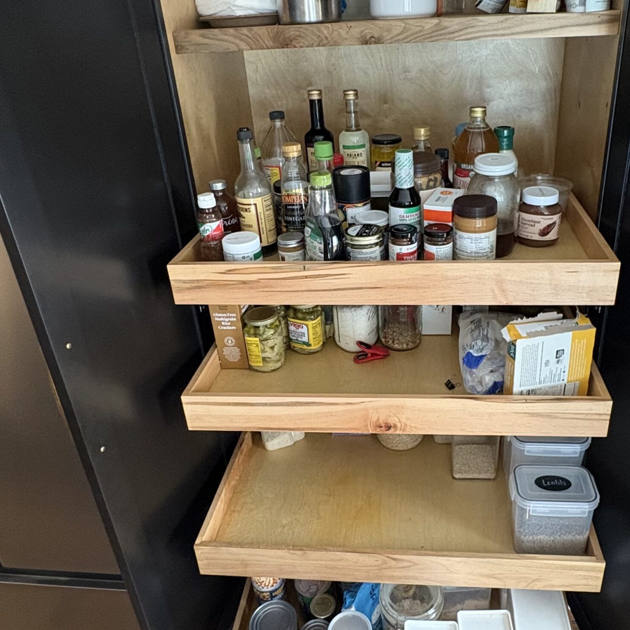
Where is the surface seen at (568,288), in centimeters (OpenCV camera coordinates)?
(39, -4, 86)

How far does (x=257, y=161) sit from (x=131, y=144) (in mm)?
220

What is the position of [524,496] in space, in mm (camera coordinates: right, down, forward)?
(395, 337, 1086)

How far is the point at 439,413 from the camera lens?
38.7 inches

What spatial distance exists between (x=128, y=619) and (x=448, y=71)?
1291 millimetres

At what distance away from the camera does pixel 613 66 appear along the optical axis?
34.4 inches

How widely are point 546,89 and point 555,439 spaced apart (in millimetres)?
716

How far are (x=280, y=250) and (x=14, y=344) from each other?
450 millimetres

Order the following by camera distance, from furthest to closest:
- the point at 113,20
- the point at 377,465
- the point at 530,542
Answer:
the point at 377,465 → the point at 530,542 → the point at 113,20

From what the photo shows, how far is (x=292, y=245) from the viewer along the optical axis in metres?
0.98

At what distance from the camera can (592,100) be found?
97cm

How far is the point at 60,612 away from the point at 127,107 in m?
1.02

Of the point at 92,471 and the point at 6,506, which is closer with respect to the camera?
the point at 92,471

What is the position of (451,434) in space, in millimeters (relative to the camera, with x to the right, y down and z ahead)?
(241, 206, 1018)

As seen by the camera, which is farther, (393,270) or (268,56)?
(268,56)

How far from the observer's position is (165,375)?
1083 millimetres

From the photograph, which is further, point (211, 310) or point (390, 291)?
point (211, 310)

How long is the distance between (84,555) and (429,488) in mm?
696

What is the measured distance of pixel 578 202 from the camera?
1064 millimetres

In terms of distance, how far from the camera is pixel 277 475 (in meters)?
1.35

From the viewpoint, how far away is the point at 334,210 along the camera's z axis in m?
0.98

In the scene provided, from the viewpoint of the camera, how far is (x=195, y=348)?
1207 mm

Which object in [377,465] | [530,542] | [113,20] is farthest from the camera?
[377,465]
